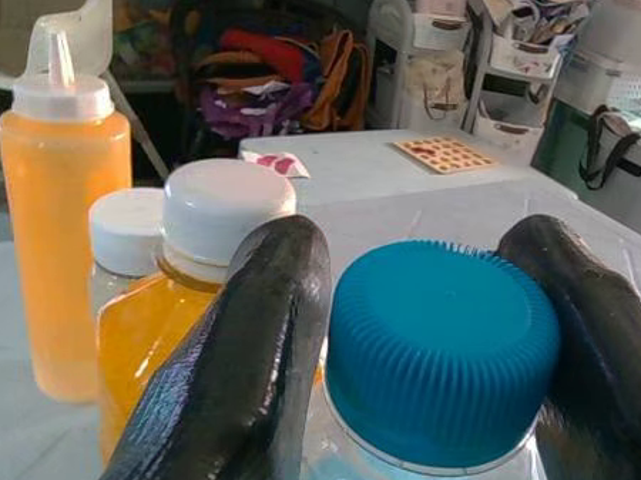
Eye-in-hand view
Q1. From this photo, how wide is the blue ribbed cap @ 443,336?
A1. about 29 millimeters

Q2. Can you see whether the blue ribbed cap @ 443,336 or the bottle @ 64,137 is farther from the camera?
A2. the bottle

